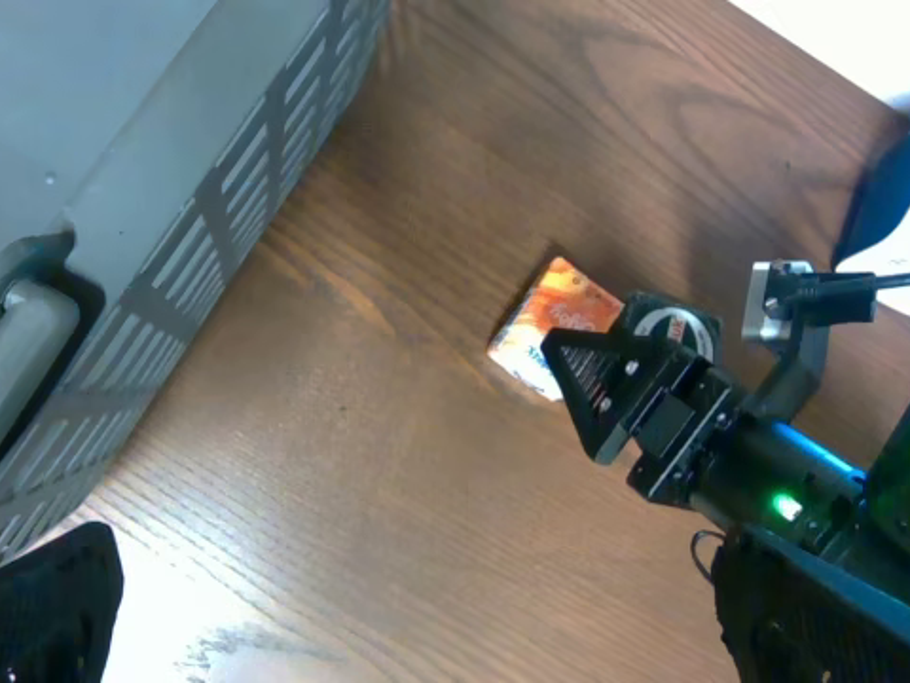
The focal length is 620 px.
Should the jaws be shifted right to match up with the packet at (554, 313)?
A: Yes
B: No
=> A
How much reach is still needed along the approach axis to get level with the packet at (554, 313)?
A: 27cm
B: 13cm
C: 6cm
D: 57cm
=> A
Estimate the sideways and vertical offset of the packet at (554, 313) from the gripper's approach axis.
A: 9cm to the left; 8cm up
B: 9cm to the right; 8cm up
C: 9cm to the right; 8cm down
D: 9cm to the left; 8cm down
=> C
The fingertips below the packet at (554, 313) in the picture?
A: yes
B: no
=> A
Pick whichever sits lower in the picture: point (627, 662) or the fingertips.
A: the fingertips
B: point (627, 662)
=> B
